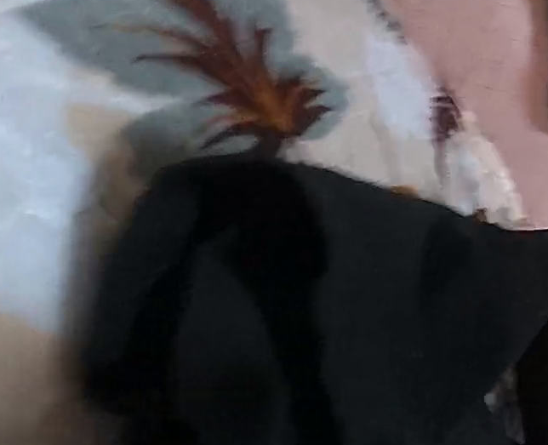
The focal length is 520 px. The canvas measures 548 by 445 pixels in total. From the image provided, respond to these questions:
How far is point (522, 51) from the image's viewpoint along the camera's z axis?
505mm

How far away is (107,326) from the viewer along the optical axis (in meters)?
0.108

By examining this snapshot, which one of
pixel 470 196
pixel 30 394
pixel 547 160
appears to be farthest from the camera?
pixel 547 160

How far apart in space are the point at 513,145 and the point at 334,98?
0.421 m

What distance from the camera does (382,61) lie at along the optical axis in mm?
344

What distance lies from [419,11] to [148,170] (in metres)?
0.429

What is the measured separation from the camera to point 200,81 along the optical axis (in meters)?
0.173

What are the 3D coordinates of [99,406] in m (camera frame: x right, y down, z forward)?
(-0.039, 0.040, 0.108)

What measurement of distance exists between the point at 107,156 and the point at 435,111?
1.154 feet

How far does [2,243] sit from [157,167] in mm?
54

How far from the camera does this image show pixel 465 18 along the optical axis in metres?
0.483

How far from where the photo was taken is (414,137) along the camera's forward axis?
1.171ft

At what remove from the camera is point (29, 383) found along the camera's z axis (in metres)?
0.095

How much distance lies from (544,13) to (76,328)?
553mm

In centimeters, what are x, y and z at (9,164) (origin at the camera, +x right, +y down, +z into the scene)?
(-5.8, -1.4, 10.6)

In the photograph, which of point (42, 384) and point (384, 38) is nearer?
point (42, 384)

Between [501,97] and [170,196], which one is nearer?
[170,196]

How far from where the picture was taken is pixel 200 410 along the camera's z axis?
0.115 metres

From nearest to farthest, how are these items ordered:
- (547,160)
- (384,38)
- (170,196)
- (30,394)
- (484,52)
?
(30,394) < (170,196) < (384,38) < (484,52) < (547,160)

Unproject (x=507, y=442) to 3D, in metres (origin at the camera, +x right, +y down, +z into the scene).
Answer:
(0.192, 0.173, 0.368)

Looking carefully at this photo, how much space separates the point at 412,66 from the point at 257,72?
0.799 ft

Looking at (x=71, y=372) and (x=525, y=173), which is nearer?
(x=71, y=372)

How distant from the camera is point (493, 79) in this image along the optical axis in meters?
0.530
